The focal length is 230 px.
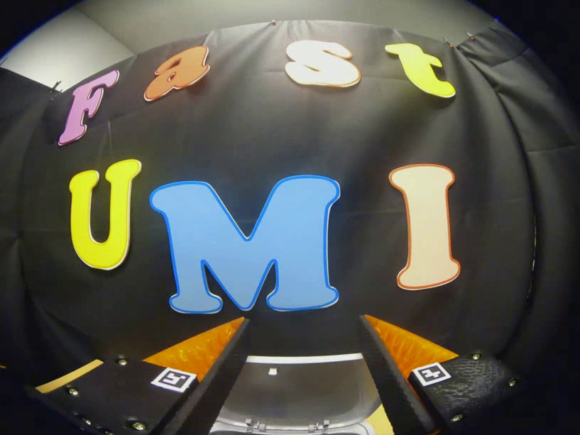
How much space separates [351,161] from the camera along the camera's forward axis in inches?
14.51

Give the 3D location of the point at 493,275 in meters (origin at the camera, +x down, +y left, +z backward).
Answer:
(0.149, -0.471, -0.351)

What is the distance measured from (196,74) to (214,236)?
422mm

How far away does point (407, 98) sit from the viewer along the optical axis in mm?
377

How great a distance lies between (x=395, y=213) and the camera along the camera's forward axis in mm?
364

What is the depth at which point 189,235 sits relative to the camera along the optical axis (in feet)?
1.184

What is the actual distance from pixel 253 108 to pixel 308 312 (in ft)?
1.399

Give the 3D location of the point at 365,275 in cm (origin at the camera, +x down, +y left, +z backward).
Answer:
(11.2, -12.7, -36.0)

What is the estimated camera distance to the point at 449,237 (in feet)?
1.181

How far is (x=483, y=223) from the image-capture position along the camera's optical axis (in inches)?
14.18

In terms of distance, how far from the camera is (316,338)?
355mm

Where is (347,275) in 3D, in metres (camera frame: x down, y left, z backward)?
(0.110, -0.095, -0.360)

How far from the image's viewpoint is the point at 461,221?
0.362 meters

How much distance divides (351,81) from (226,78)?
0.851ft

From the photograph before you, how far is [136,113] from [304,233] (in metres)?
0.494

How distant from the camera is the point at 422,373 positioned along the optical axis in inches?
2.27

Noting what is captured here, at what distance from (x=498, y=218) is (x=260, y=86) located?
0.611m

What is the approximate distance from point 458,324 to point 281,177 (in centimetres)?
52.5
